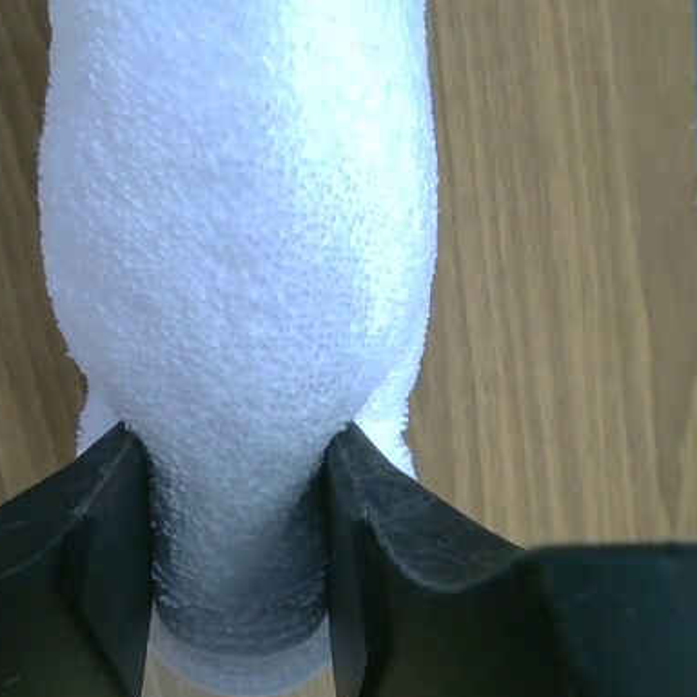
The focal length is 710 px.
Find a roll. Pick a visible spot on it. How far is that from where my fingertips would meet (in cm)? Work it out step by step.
Where the fingertips would meet: at (240, 419), depth ≈ 14.9 cm
Roll: at (236, 207), depth ≈ 10.4 cm
Ahead = object depth - fingertip depth = 10.4 - 14.9 = -4.5 cm
Right of the fingertips ≈ 0.1 cm
Down from the fingertips ≈ -3.6 cm
Total distance = √(ahead² + right² + down²) = √((-4.5)² + 0.1² + (-3.6)²) = 5.8 cm
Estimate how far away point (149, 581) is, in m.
0.12
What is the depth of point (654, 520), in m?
0.23
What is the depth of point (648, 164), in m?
0.21
